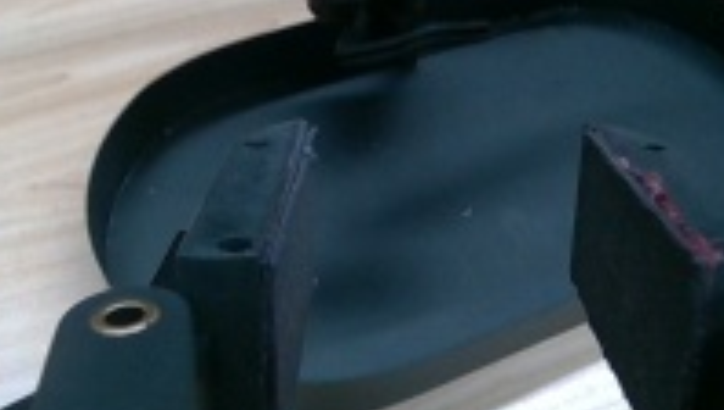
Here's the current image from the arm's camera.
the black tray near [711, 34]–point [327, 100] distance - 19 cm
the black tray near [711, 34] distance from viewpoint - 37 cm
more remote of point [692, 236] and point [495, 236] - point [495, 236]
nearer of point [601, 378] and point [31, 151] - point [601, 378]
